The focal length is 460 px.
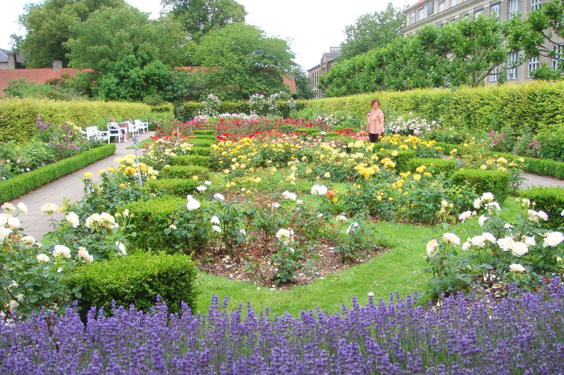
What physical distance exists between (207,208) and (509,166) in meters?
5.88

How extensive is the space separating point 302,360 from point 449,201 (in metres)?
4.56

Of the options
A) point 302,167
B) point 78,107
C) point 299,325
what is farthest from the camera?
point 78,107

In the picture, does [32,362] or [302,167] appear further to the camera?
[302,167]

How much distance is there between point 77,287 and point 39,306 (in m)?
0.25

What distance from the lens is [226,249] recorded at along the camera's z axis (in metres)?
5.16

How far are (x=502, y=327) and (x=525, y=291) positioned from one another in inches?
48.8

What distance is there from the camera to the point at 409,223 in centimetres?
629

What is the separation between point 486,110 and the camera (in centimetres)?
1477

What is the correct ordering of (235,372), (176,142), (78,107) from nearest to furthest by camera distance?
(235,372) → (176,142) → (78,107)

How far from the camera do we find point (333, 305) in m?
3.84

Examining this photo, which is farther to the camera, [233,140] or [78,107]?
[78,107]

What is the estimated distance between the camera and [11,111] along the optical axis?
11.9 metres

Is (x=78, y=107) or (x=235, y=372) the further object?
(x=78, y=107)

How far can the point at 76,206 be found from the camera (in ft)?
17.6

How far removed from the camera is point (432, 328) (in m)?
2.45

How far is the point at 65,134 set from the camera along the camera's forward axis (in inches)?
524

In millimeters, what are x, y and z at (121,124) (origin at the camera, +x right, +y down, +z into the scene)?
(-7467, -2959, 21172)

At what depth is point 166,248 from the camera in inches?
186

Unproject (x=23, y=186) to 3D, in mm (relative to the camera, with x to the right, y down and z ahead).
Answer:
(-4981, -10, 8758)

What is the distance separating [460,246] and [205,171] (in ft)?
14.0

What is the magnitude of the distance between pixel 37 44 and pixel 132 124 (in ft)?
93.7

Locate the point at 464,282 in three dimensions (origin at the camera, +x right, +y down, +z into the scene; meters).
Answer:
(1.47, 0.76, 3.66)
